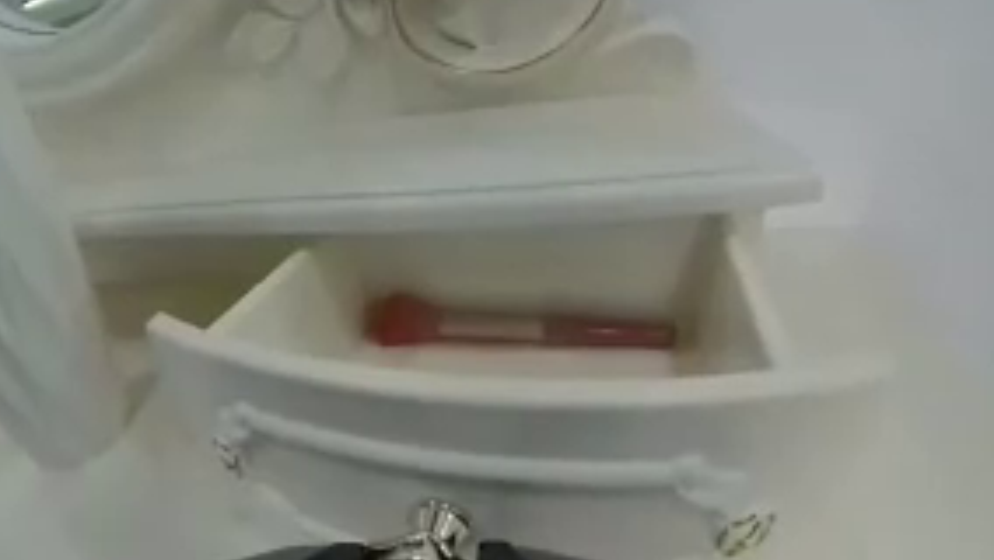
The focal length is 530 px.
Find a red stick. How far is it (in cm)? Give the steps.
Position in the image: (523, 323)
Edges: (365, 320), (666, 320)
Size in pixels = 666 - 365 = 301 px
Physical size ≈ 11.6 cm
Distance from the camera = focal length * physical size / size in pixels = 530 * 11.6 / 301 = 20.4 cm
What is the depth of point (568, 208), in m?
0.14
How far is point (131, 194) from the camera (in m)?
0.23
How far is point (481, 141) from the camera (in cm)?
20.2
